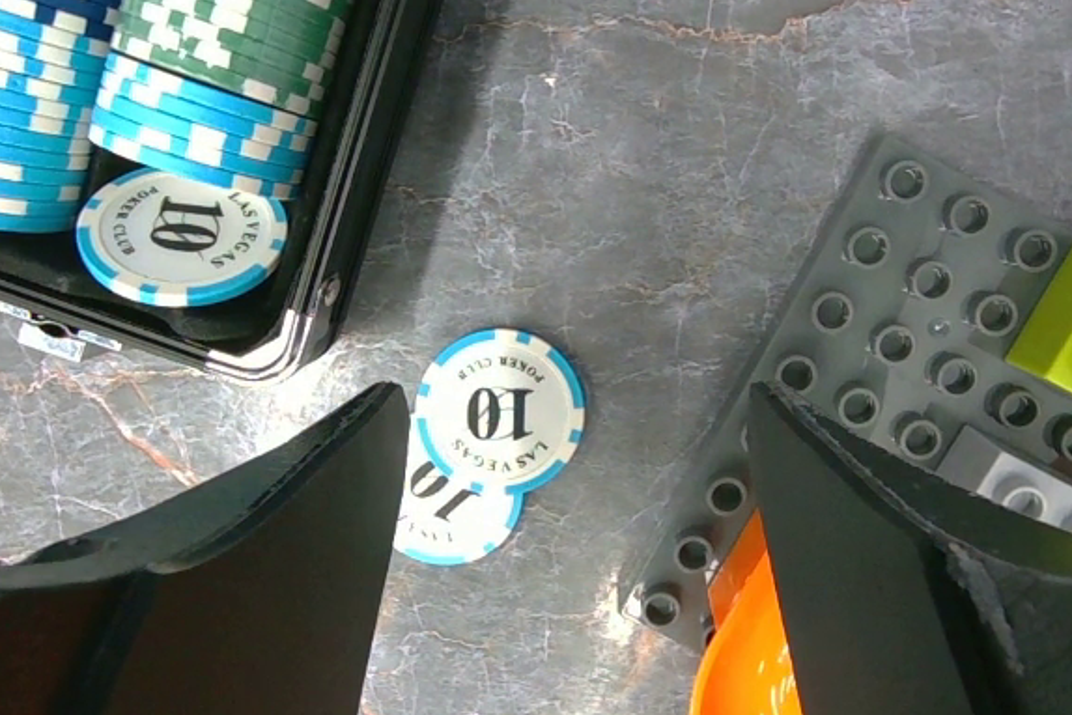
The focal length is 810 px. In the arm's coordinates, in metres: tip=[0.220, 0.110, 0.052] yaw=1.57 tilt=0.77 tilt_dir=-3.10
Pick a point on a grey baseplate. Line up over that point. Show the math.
Grey baseplate: at (927, 275)
Where the gripper would land: (588, 355)
Error right in the image ~ 0.076 m
Error up in the image ~ 0.020 m
Image right, in the arm's axes = (cos(yaw), sin(yaw)) = (cos(1.57), sin(1.57)) = (0.001, 1.000)
Image up, in the arm's axes = (-sin(yaw), cos(yaw)) = (-1.000, 0.001)
Move = error right * image right + error up * image up = 0.076 * (0.001, 1.000) + 0.020 * (-1.000, 0.001) = (-0.020, 0.076) m
Target = tip + move = (0.220, 0.110) + (-0.020, 0.076) = (0.200, 0.186) m
Distance to move = sqrt((-0.020)**2 + 0.076**2) = 0.079 m
Lined up before moving (within 0.02 m)? 0.079 >= 0.02, so no
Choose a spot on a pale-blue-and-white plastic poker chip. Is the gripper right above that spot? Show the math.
Pale-blue-and-white plastic poker chip: at (503, 406)
Where the gripper would land: (588, 355)
Error right in the image ~ -0.020 m
Error up in the image ~ -0.012 m
Image right, in the arm's axes = (cos(yaw), sin(yaw)) = (cos(1.57), sin(1.57)) = (0.001, 1.000)
Image up, in the arm's axes = (-sin(yaw), cos(yaw)) = (-1.000, 0.001)
Move = error right * image right + error up * image up = -0.020 * (0.001, 1.000) + (-0.012) * (-1.000, 0.001) = (0.012, -0.020) m
Target = tip + move = (0.220, 0.110) + (0.012, -0.020) = (0.232, 0.090) m
Distance to move = sqrt(0.012**2 + (-0.020)**2) = 0.023 m
Lined up (within 0.02 m)? 0.023 >= 0.02, so no
